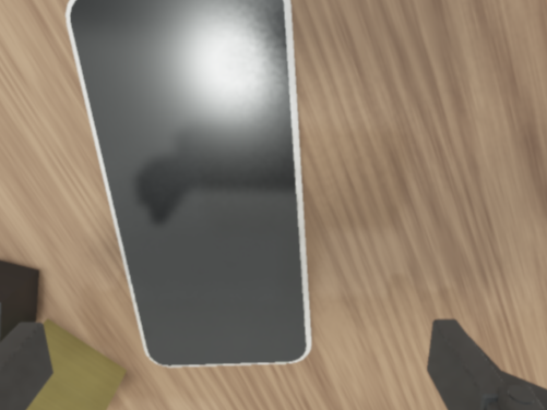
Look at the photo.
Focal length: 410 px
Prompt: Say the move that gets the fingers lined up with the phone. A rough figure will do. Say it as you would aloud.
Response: left: two centimetres and up: four centimetres

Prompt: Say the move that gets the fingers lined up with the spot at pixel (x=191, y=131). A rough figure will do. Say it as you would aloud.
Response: left: two centimetres and up: five centimetres

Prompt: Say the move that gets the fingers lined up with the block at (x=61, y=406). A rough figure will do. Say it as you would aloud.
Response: left: seven centimetres and down: five centimetres

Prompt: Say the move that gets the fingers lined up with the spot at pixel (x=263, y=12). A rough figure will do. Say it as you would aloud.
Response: right: one centimetre and up: nine centimetres

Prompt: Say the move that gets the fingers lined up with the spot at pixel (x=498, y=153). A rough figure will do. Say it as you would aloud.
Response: right: nine centimetres and up: four centimetres

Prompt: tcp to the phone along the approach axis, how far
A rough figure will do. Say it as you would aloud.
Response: five centimetres

